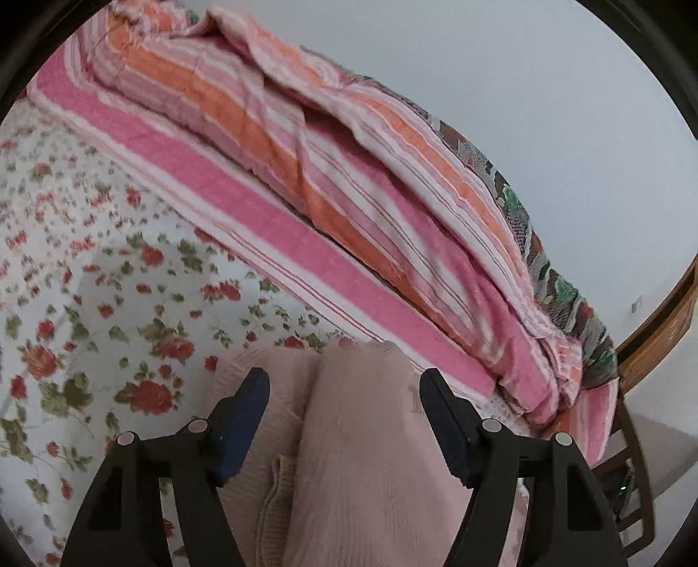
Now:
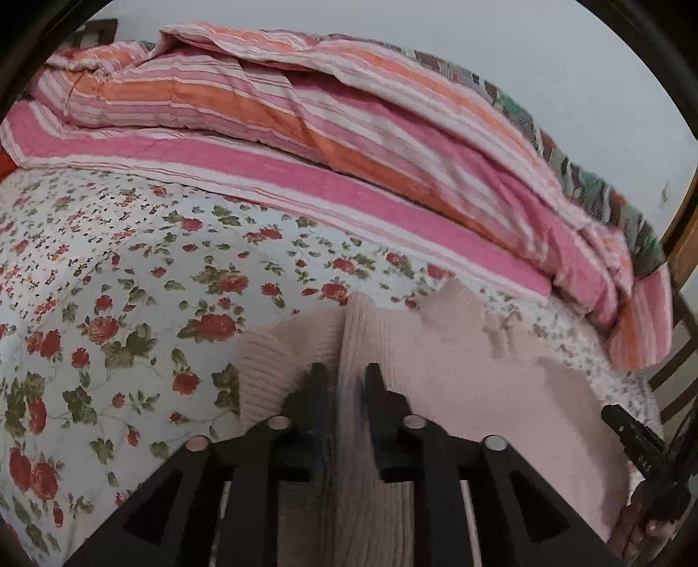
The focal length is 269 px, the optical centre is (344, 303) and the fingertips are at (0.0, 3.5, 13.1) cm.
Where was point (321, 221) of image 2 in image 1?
[284, 287]
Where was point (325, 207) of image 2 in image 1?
[292, 271]
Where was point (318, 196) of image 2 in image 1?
[289, 256]
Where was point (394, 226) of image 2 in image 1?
[355, 307]
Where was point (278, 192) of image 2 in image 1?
[251, 240]
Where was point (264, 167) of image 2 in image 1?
[246, 204]
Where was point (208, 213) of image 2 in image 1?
[173, 246]
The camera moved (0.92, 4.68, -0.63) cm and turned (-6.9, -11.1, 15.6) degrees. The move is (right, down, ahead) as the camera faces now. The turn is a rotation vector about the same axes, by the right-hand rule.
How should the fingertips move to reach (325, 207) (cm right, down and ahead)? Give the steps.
Match in image 1: (292, 271)
Lens distortion: too large to triangulate
Estimated depth ~ 27.8 cm
Right of the camera ~ -2.1 cm
Down from the camera ~ -10.4 cm
Offset = (right, down, depth) - fingertips = (-2.1, -10.4, 27.8) - (0.0, 3.5, 13.1) = (-2.1, -13.9, 14.7) cm
Would closing now pinch that exact spot? no
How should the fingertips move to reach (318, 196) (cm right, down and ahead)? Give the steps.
Match in image 1: (289, 256)
Lens distortion: too large to triangulate
Estimated depth ~ 28.3 cm
Right of the camera ~ -2.9 cm
Down from the camera ~ -11.9 cm
Offset = (right, down, depth) - fingertips = (-2.9, -11.9, 28.3) - (0.0, 3.5, 13.1) = (-2.9, -15.4, 15.2) cm
Would closing now pinch that exact spot? no
